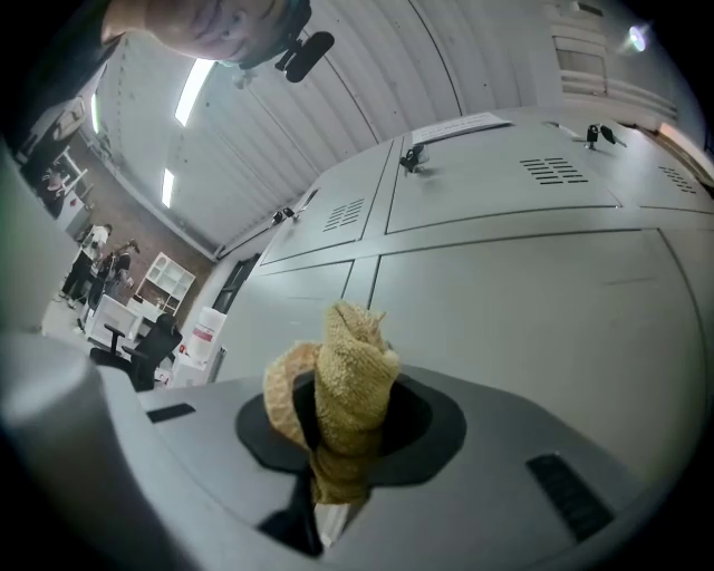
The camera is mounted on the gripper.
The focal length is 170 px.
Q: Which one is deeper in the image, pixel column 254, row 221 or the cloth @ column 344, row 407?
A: pixel column 254, row 221
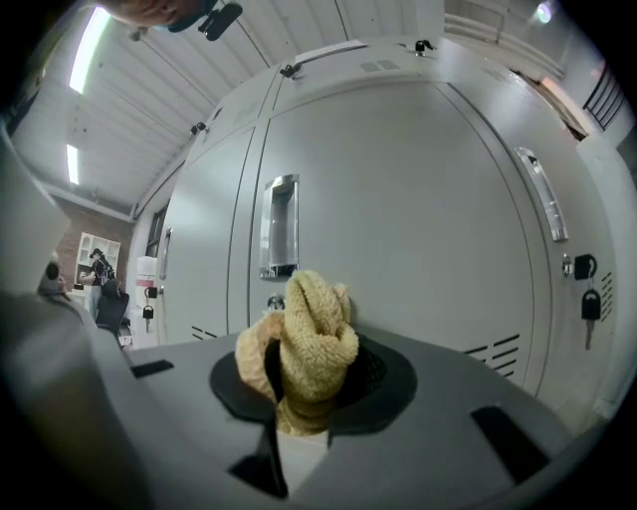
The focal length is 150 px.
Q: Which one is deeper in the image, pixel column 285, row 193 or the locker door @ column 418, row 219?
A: pixel column 285, row 193
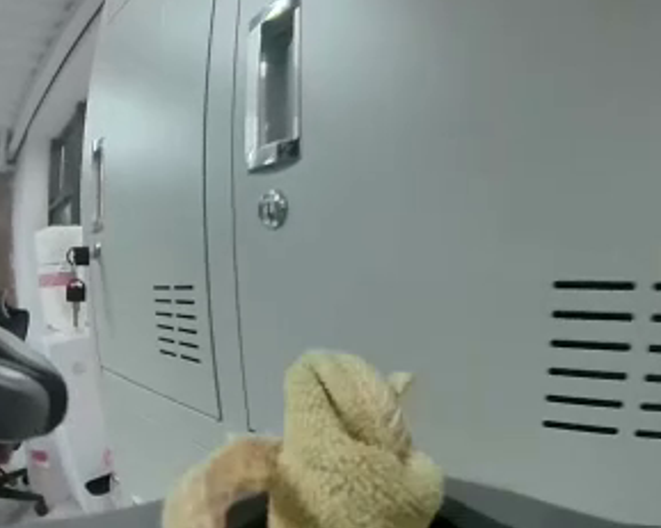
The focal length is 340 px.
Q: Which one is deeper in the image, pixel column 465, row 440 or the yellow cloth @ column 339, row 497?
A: pixel column 465, row 440
